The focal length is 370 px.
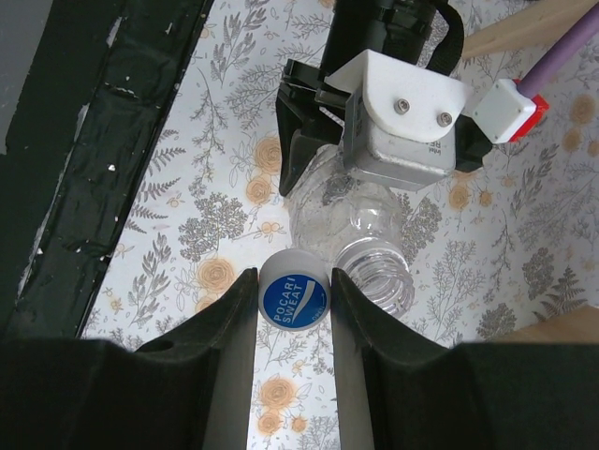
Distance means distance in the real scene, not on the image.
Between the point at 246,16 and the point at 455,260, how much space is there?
1.233 feet

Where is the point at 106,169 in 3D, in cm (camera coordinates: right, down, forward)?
(-19.8, -6.1, 37.3)

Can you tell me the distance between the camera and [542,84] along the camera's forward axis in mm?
129

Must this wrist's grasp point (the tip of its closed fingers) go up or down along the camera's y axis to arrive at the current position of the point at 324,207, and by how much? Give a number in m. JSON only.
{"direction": "up", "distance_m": 0.029}

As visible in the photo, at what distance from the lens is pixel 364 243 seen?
0.168 meters

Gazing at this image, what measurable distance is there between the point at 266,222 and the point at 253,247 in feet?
0.106

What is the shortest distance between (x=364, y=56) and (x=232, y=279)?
31.8 cm

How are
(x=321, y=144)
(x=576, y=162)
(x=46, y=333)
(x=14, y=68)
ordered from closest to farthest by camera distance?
(x=321, y=144), (x=14, y=68), (x=46, y=333), (x=576, y=162)

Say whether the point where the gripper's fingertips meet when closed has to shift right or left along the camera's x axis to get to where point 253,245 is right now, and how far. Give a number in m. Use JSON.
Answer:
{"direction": "left", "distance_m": 0.051}

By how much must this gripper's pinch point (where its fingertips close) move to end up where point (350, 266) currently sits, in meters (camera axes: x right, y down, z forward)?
(0.024, -0.002, 0.016)

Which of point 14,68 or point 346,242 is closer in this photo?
point 346,242

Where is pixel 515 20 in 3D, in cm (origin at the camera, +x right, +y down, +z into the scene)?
(17.6, -17.0, 29.6)

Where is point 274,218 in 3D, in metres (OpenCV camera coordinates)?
(-0.028, -0.011, 0.415)

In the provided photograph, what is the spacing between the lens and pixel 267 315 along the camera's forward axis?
138mm

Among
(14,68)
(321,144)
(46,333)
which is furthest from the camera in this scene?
(46,333)

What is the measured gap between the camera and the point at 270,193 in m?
0.407

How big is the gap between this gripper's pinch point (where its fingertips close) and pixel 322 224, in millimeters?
38

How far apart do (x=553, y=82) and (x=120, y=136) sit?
0.516 m

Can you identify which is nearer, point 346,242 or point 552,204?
point 346,242

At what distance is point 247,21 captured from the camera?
37.1 cm

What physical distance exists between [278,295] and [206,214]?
283 mm

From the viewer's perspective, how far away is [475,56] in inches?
16.74

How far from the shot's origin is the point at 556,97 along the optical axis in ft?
1.514

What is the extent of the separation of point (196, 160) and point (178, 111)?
2.05 inches

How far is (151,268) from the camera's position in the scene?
1.301ft

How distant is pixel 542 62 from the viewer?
0.413 ft

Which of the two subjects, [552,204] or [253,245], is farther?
[552,204]
